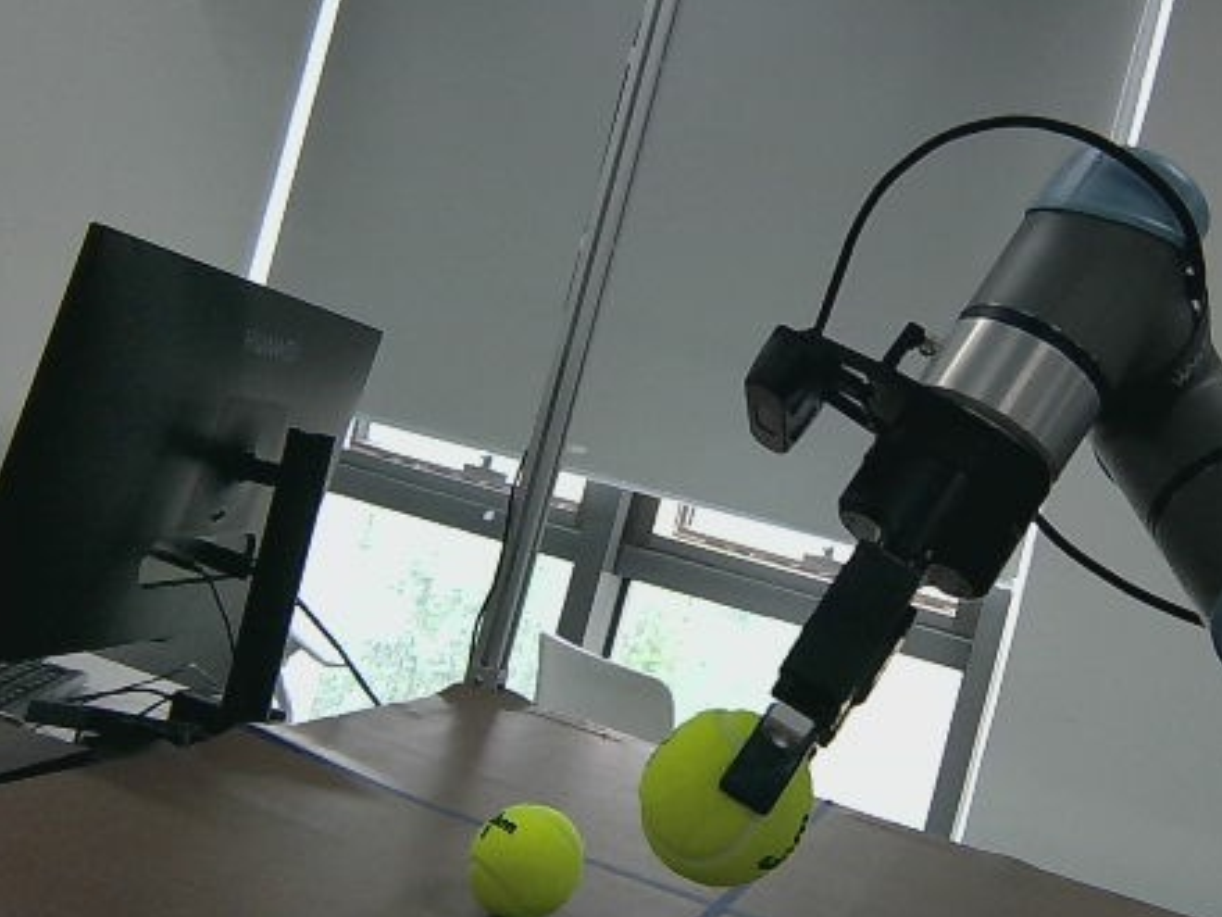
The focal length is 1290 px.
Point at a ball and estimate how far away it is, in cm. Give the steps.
Position in the image: (704, 835)
Endpoints: (663, 745), (782, 858)
Size in pixels = sqrt((782 - 663)**2 + (858 - 745)**2) = 164 px
Real size ~ 7.5 cm
Distance from the camera = focal length * real size / size in pixels = 1290 * 7.5 / 164 = 59.0 cm
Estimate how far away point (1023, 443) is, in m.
0.515
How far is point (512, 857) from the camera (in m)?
0.754
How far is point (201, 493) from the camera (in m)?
1.088
